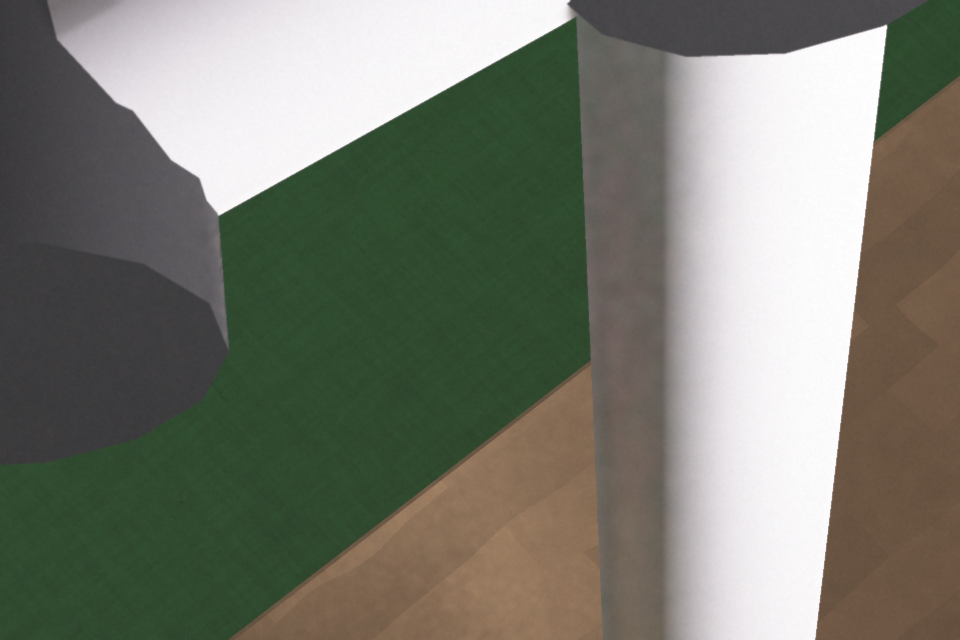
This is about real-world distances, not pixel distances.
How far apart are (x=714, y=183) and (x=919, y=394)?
60.9 cm

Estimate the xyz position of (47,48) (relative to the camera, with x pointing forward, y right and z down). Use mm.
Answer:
(423, -59, -37)

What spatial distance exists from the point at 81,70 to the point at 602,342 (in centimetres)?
18.7

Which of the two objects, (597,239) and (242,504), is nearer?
(597,239)

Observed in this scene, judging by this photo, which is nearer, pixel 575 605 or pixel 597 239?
pixel 597 239

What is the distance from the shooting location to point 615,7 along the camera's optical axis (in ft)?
1.444

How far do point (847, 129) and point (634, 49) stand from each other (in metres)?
0.045

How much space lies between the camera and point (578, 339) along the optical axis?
196.0 cm

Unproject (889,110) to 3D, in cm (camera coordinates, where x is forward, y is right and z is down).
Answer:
(206.8, 27.2, -13.9)

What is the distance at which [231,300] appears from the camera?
194.8cm

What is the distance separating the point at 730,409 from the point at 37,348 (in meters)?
0.185

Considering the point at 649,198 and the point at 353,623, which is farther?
the point at 353,623

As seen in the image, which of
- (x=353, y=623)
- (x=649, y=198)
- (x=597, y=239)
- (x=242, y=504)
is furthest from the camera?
(x=242, y=504)

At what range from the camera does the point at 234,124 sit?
43.0 cm

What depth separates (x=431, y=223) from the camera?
1990 millimetres

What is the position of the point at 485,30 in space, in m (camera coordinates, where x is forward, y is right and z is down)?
(0.435, 0.001, -0.040)

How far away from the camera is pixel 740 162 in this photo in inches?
19.79

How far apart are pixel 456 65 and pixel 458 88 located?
1607mm

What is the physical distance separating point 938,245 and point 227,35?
0.740 metres

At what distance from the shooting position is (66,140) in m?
0.417

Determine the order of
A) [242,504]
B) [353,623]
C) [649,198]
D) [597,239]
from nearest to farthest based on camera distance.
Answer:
[649,198], [597,239], [353,623], [242,504]

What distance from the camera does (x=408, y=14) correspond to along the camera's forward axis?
42.7cm

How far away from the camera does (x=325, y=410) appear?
1918 millimetres
